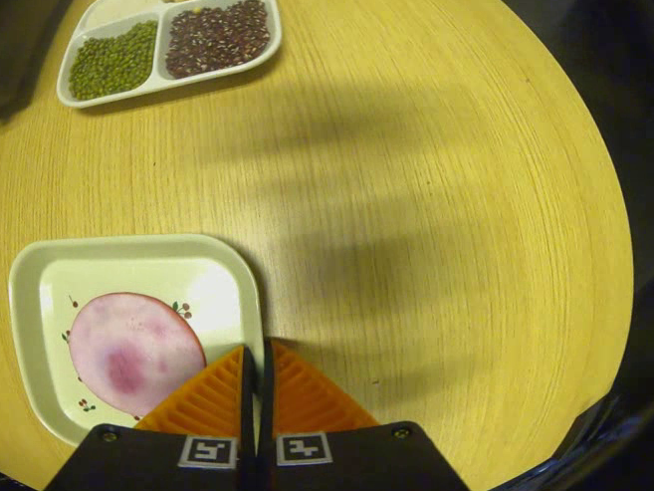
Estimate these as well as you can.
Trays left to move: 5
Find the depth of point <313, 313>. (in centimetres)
around 15.1 centimetres
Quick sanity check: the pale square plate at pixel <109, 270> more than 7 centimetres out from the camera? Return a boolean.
true
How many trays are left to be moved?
5 trays
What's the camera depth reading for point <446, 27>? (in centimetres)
around 17.1 centimetres
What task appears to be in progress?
The gripper appears to be grasping or about to move the pale tray that holds the pink slice.
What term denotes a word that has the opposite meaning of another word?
An antonym
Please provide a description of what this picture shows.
A gripper with orange fingers is positioned at the edge of a pale tray holding a round pink slice, on a light wooden table with a divided dish of green and dark red beans or grains farther away.
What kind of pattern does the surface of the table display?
The table surface displays a fine, streaked wood grain.
